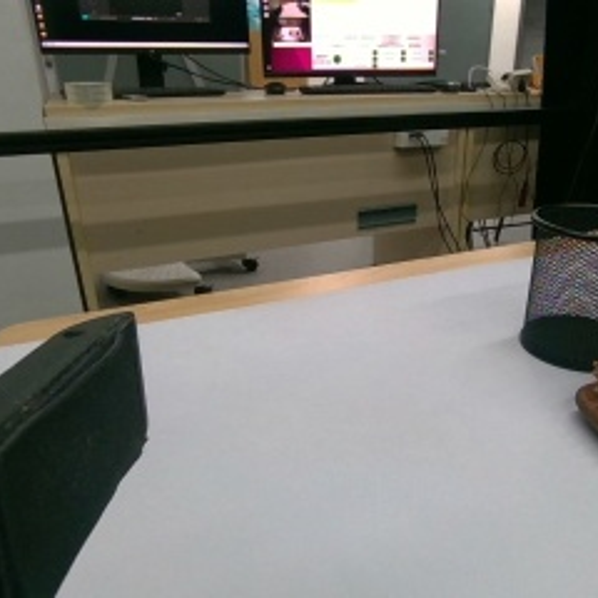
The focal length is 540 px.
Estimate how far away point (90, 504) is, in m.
0.07
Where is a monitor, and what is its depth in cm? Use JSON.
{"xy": [345, 41], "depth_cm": 177.8}
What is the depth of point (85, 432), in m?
0.07
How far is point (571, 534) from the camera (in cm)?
24.4
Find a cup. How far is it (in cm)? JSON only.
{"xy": [596, 252], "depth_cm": 34.3}
